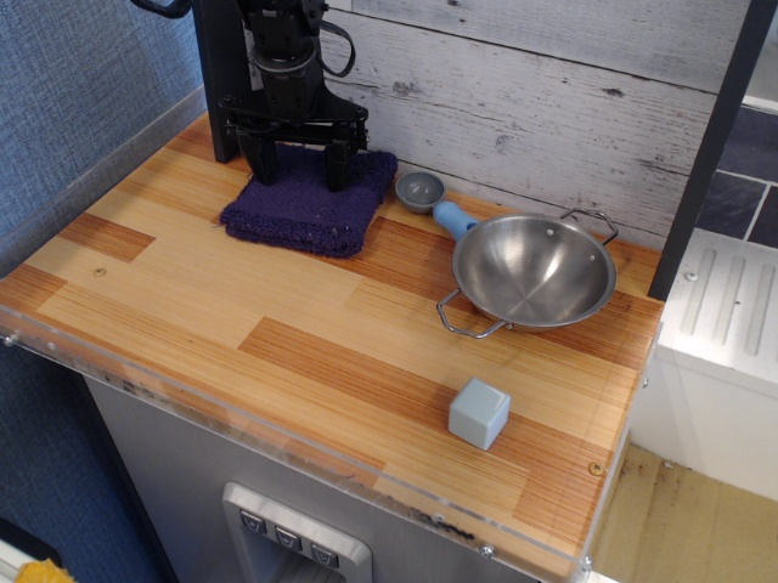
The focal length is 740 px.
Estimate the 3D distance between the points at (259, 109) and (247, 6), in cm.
7.4
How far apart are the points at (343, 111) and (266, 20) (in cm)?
8.5
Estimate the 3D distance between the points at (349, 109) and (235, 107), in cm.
8.0
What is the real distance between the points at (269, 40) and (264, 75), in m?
0.028
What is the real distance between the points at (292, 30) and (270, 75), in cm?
3.3
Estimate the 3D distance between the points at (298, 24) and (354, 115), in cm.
7.4
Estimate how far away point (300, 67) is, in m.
0.463
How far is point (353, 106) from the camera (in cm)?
50.7
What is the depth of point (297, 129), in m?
0.522
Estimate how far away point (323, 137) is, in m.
0.521
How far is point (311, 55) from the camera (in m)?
0.469
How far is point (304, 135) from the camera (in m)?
0.522
